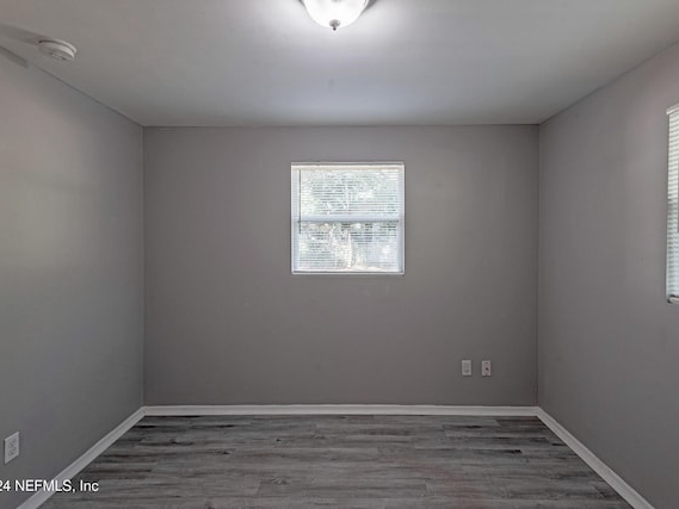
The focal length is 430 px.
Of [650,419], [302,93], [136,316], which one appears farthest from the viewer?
[136,316]

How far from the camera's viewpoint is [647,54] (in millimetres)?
2216

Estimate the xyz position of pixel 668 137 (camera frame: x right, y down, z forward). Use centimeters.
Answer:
(166, -59, 215)

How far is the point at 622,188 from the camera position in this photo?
251 centimetres

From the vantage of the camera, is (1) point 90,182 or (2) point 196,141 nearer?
(1) point 90,182

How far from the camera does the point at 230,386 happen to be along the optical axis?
3.69 meters

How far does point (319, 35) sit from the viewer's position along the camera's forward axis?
2.04m

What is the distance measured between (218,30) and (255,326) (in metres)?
2.35

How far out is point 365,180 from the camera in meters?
3.69

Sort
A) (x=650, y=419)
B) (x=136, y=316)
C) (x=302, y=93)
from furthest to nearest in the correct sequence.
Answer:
(x=136, y=316) → (x=302, y=93) → (x=650, y=419)

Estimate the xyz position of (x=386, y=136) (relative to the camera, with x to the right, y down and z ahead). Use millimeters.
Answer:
(393, -991, 3623)

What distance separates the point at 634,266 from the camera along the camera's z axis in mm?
2412

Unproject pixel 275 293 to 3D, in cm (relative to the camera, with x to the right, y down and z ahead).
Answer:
(-54, 33, 367)

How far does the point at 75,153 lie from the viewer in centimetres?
282

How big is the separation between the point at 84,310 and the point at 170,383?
111 centimetres

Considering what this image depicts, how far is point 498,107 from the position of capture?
10.3 feet

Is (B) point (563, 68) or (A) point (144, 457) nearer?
(B) point (563, 68)

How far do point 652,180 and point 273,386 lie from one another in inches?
120

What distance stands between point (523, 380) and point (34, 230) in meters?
3.65

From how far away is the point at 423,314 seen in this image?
363cm

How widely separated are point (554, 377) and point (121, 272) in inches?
136

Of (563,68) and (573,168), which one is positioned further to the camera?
(573,168)

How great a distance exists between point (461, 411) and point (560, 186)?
6.51 ft
